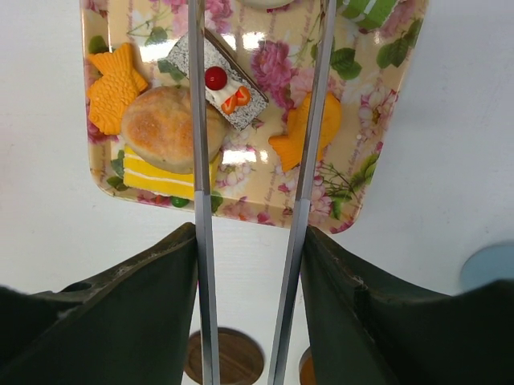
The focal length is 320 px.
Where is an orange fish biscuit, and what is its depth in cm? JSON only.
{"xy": [115, 91], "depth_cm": 21.4}
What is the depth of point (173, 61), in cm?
18.7
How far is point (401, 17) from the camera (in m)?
0.20
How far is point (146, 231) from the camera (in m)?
0.28
